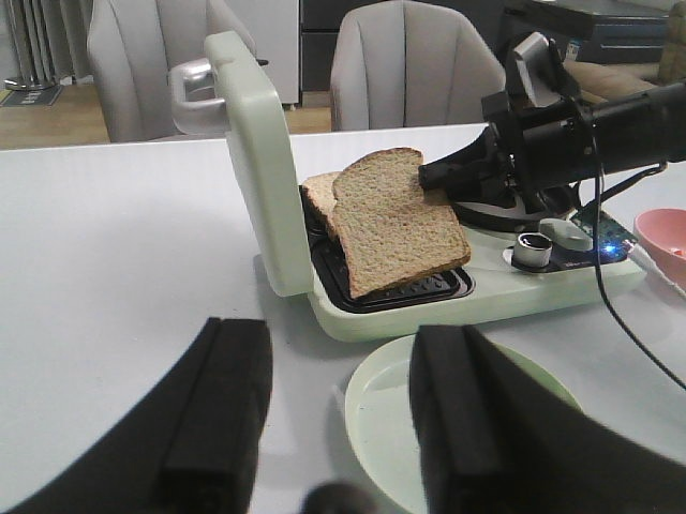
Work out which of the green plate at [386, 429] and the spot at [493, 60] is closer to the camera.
green plate at [386, 429]

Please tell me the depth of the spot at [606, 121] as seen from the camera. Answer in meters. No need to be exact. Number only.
0.39

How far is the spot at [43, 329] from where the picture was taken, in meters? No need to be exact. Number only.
0.48

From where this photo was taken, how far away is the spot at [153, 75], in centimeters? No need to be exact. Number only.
162

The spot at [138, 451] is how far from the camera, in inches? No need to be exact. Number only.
3

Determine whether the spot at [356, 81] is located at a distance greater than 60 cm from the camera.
yep

